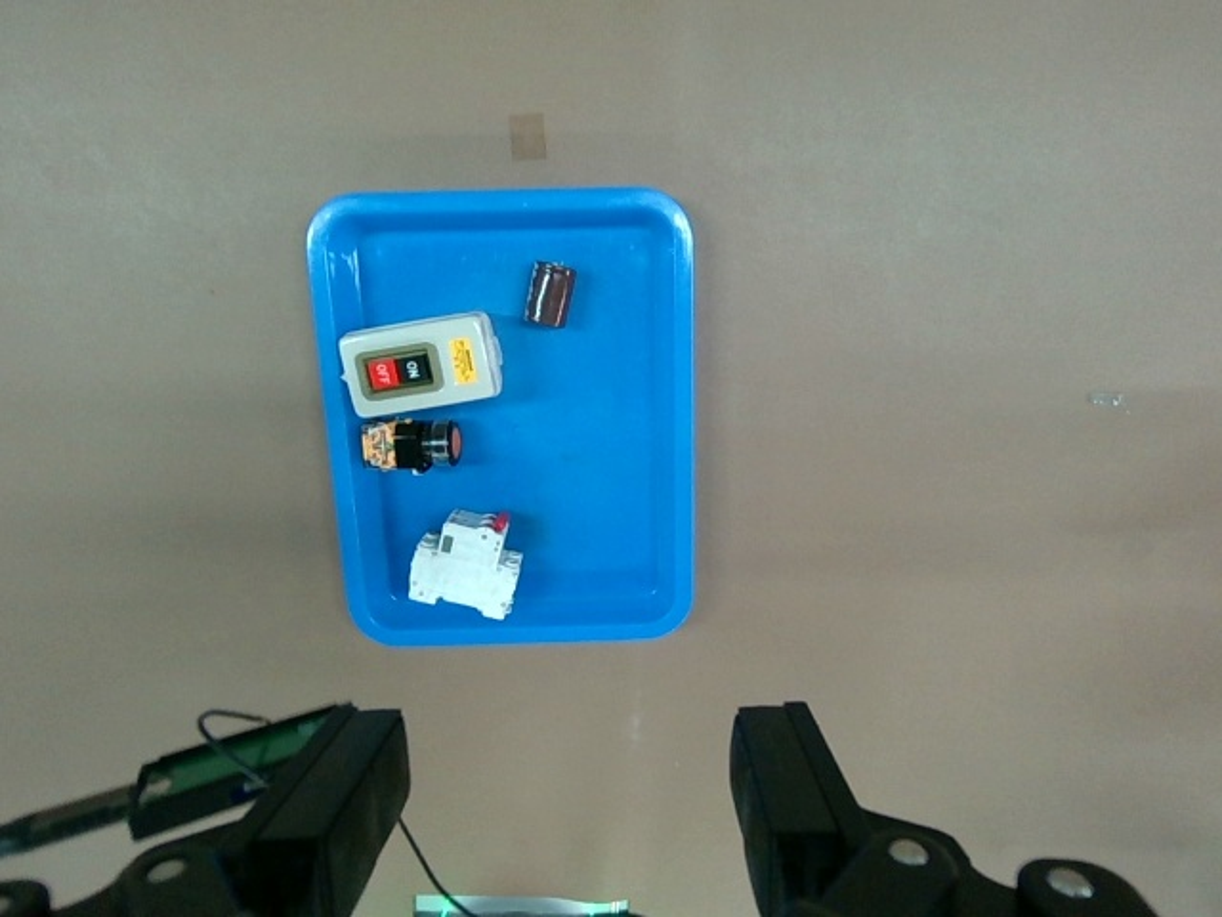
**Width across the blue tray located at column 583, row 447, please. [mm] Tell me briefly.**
The blue tray located at column 583, row 447 is approximately 262 millimetres in width.

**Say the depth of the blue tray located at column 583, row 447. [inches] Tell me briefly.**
Measured from the camera, the blue tray located at column 583, row 447 is 22.3 inches away.

